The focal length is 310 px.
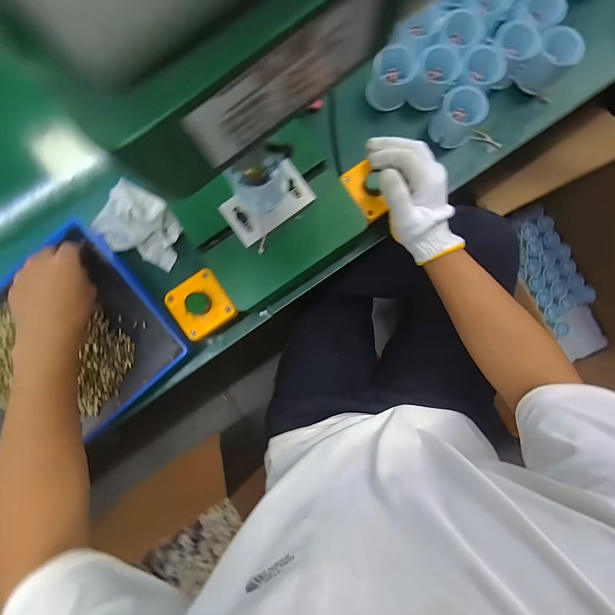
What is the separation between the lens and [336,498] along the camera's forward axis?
0.346 meters

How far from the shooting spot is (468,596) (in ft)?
0.658

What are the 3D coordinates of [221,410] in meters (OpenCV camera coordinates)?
(-0.327, 0.390, 1.182)

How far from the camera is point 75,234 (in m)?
0.417

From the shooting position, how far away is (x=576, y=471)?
0.258 m

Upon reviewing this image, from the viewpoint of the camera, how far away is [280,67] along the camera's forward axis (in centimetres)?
10.2

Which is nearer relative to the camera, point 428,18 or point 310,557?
point 310,557

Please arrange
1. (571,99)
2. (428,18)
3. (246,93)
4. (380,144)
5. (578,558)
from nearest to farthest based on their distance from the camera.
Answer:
(246,93)
(578,558)
(380,144)
(428,18)
(571,99)

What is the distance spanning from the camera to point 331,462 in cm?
42.1

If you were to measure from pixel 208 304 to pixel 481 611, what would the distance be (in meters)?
0.350

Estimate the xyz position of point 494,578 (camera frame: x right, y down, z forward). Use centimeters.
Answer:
(12.3, 17.8, 20.5)

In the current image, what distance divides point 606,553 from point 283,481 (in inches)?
12.42

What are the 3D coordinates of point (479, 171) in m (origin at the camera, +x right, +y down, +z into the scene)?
(0.251, -0.198, 0.454)

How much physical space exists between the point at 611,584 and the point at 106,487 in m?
1.222

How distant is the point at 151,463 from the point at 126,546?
11.40 inches

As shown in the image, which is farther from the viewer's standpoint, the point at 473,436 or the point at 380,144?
the point at 473,436

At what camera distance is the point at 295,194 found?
37.1 centimetres

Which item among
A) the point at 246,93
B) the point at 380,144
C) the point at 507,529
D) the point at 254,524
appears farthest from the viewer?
the point at 380,144

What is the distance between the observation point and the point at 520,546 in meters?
0.216

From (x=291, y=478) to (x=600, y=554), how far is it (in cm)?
30.7

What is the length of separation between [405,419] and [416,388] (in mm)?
92

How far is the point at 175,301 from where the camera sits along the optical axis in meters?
0.380

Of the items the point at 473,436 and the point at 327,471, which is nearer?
the point at 327,471
